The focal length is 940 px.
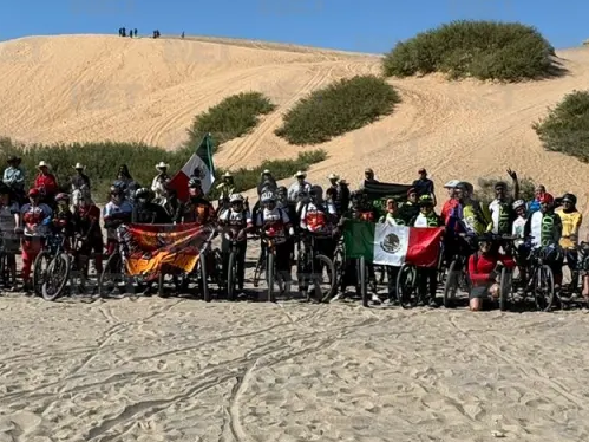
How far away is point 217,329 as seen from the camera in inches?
418

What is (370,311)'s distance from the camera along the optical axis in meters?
12.2

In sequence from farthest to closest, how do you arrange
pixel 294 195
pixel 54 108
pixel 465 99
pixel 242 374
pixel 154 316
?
pixel 54 108
pixel 465 99
pixel 294 195
pixel 154 316
pixel 242 374

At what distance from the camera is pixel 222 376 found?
8428 mm

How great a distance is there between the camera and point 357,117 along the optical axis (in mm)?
30809

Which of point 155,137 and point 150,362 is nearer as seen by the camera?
point 150,362

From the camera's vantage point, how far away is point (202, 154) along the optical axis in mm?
16272

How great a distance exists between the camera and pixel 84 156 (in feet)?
101

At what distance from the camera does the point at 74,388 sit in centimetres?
776

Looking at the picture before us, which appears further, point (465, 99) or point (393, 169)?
point (465, 99)

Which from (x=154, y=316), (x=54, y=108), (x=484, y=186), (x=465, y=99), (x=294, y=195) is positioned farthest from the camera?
(x=54, y=108)

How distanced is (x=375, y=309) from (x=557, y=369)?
3484 mm

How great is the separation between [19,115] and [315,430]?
119ft

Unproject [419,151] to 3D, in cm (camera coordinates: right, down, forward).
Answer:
(361, -201, 2719)

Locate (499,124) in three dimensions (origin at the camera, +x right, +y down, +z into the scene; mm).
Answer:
(6286, -2968, 28891)

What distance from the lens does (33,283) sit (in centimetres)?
1257

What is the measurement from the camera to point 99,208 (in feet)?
44.6

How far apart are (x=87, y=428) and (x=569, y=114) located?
2349cm

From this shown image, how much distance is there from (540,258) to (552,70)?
934 inches

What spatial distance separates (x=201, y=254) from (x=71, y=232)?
179 centimetres

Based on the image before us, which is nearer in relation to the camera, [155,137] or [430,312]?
[430,312]

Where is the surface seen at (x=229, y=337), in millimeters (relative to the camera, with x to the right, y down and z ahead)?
(-709, 1254, 10165)

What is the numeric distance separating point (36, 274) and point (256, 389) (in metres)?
5.52
